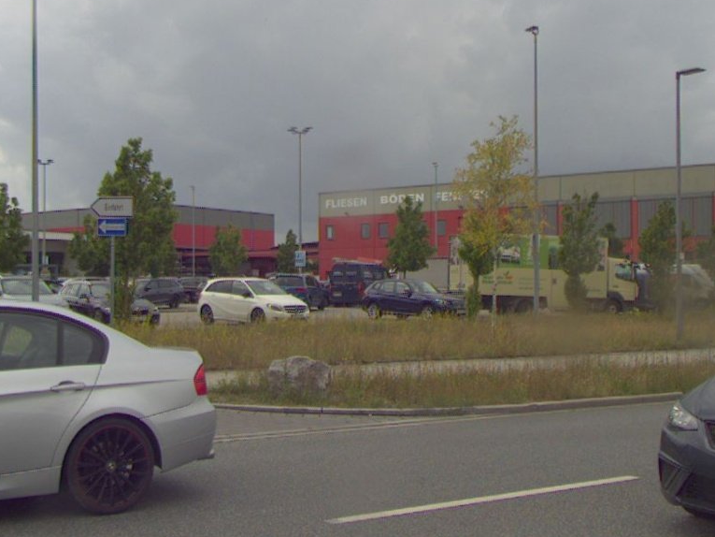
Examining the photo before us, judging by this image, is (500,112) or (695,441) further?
(500,112)

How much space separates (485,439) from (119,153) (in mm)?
16282

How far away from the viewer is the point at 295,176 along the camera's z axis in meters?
57.2

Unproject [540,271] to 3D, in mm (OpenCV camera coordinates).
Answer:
(7743, 141, 40604)

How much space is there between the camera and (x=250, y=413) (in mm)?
6819

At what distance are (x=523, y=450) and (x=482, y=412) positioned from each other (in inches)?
107

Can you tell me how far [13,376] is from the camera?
573 cm

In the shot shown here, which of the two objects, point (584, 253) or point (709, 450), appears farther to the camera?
point (584, 253)

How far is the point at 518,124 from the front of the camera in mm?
23168

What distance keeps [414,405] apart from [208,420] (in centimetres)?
524

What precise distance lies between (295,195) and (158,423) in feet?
168

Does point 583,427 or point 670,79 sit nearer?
point 583,427

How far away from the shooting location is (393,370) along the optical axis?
47.3 ft

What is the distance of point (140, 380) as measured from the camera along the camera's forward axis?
244 inches

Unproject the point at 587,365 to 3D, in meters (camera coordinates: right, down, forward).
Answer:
(3.77, 1.54, 15.83)

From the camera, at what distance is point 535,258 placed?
4052 cm

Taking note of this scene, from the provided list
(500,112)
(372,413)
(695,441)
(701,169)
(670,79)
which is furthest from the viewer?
(701,169)

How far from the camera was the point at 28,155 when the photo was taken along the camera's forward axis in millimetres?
22216

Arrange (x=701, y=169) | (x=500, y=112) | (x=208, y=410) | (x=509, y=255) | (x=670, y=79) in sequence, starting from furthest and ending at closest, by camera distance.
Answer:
(x=701, y=169) → (x=509, y=255) → (x=670, y=79) → (x=500, y=112) → (x=208, y=410)

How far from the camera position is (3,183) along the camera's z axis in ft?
146

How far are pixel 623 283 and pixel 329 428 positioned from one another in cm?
3432

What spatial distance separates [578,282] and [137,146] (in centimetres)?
1973

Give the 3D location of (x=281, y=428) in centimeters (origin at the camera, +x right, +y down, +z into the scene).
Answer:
(-58, 115, 687)
